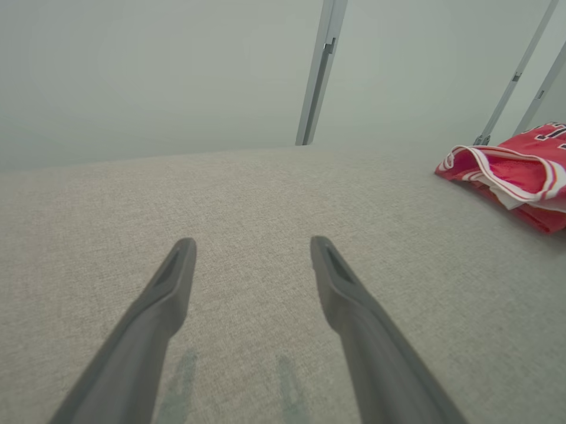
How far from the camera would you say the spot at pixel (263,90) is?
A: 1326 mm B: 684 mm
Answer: B: 684 mm
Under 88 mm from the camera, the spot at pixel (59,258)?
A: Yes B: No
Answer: B: No
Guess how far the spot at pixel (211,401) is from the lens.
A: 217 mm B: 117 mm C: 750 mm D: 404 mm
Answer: B: 117 mm
